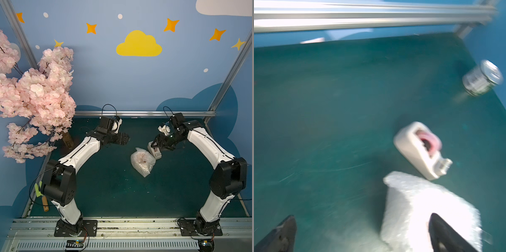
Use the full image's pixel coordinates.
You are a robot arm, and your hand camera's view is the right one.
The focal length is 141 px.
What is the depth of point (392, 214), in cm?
21.0
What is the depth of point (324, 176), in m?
0.25
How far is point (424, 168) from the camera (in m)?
0.29
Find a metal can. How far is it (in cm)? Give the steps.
Pixel: (482, 78)
Endpoints: (473, 68), (490, 89)
Apparent size = sqrt((490 - 473)^2 + (89 - 68)^2) = 27 px
Actual size ≈ 7.7 cm
Distance from the camera = focal length * actual size / apparent size = 141 * 7.7 / 27 = 40.2 cm
